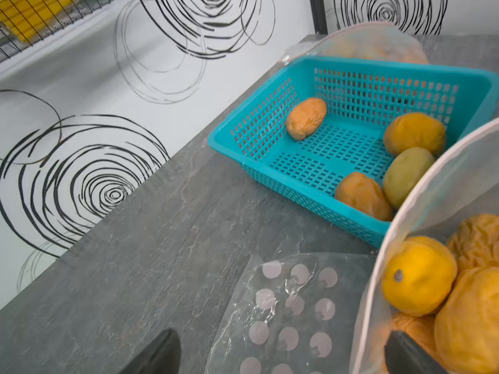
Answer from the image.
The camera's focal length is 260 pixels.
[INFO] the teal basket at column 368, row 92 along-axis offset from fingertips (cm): 40.8
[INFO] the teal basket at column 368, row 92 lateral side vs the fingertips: right
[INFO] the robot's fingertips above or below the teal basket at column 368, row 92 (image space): below
